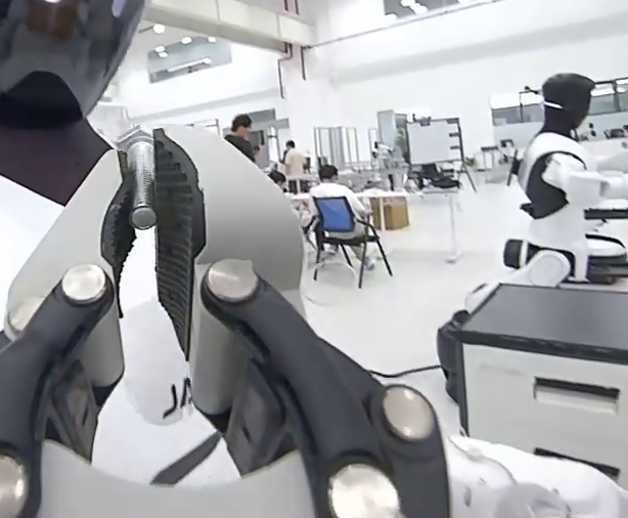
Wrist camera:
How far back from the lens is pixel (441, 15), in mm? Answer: 6532 mm.
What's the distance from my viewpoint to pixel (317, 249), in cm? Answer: 431.6 cm.
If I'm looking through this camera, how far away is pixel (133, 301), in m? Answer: 0.251 m.
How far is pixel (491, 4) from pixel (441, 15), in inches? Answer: 23.5 in.
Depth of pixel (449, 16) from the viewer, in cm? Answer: 651.2 cm.
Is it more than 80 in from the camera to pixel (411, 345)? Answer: Yes.
